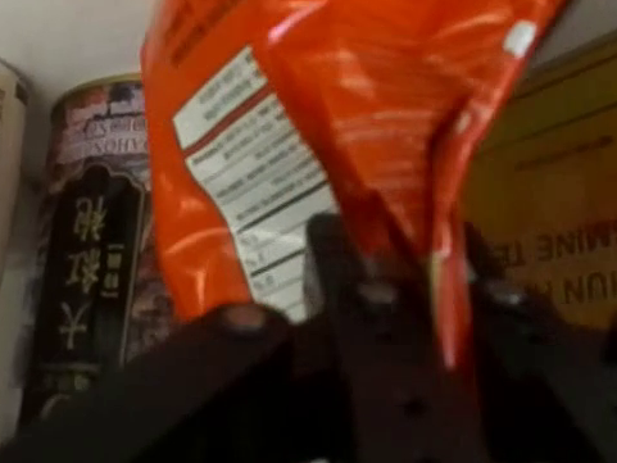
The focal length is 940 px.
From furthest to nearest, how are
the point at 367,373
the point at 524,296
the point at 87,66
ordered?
the point at 87,66 → the point at 524,296 → the point at 367,373

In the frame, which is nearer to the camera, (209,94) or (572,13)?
(209,94)

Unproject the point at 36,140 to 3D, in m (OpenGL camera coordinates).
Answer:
(-0.086, 0.029, -0.288)

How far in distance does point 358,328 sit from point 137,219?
0.445ft

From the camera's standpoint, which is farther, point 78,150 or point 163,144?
point 78,150

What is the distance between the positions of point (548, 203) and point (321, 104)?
0.10 meters

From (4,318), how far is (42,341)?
34 mm

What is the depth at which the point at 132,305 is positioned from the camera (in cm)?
24.1

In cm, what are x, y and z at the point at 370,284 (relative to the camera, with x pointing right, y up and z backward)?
(0.8, -0.7, -13.6)

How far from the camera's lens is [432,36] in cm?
14.0

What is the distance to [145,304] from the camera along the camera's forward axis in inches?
9.47

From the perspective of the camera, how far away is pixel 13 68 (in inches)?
10.44

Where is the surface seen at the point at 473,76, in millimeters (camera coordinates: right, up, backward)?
(24, 23, -140)

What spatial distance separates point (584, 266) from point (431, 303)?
0.10 metres

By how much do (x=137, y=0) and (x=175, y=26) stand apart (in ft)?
0.23

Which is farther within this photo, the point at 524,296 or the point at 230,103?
the point at 230,103

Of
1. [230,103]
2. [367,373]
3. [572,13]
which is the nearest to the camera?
[367,373]

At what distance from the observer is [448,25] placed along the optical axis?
0.14 metres

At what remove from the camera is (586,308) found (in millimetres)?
215

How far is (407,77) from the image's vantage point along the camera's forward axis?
140 mm

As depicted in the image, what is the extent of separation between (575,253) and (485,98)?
92 mm

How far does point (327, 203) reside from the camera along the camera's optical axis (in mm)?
151

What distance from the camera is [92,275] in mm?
247
